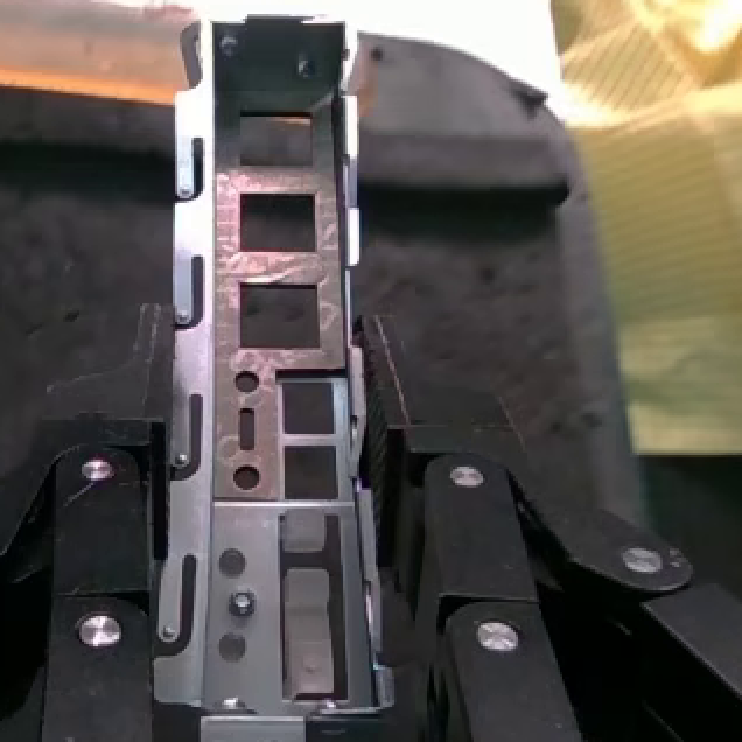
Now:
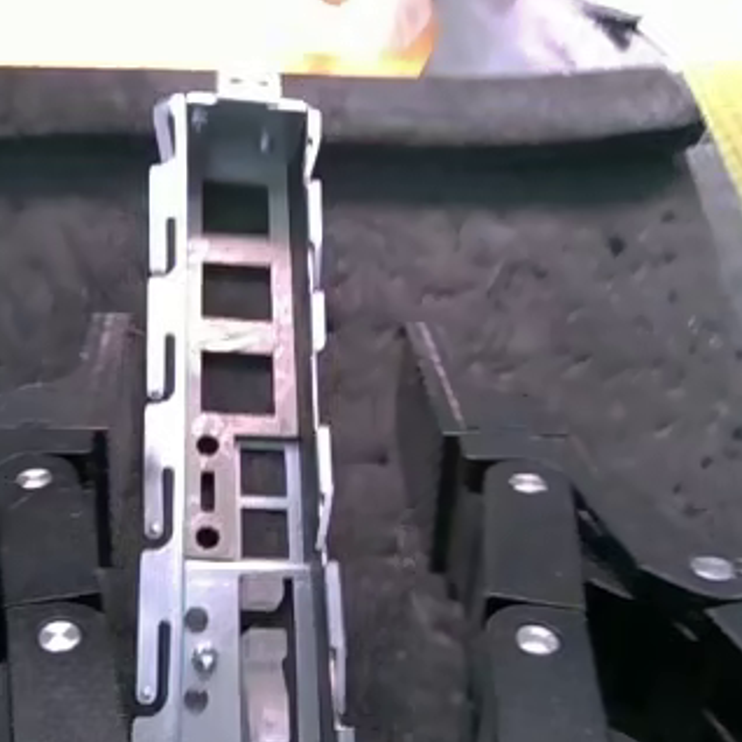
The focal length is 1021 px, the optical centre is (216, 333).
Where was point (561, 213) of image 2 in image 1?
[447, 245]
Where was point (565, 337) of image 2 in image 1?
[433, 340]
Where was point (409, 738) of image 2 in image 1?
hidden
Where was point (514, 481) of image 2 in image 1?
on the gripper
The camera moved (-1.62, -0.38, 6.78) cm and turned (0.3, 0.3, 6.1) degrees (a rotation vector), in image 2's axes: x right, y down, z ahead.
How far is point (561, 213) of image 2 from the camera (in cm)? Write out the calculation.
Match in image 1: (447, 245)
Lens distortion: small
Corrected for the turn = (447, 245) rotated by (-0.3, -0.3, -6.1) degrees = (431, 227)
Parallax in x = 431 - 561 = -130 px
Pixels from centre = 431 - 216 = 215 px
Depth = (focal length × move right - pixels from centre × move ahead) / parallax = (1021 × (-1.62) - 215 × 6.78) / (-130) = (-1654.02 - 1457.7) / (-130) = -3111.72 / (-130) = 23.9 cm
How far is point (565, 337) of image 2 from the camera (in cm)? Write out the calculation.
Match in image 1: (433, 340)
Lens distortion: small
Corrected for the turn = (433, 340) rotated by (-0.3, -0.3, -6.1) degrees = (427, 323)
Parallax in x = 427 - 565 = -138 px
Pixels from centre = 427 - 216 = 211 px
Depth = (focal length × move right - pixels from centre × move ahead) / parallax = (1021 × (-1.62) - 211 × 6.78) / (-138) = (-1654.02 - 1430.58) / (-138) = -3084.6 / (-138) = 22.4 cm
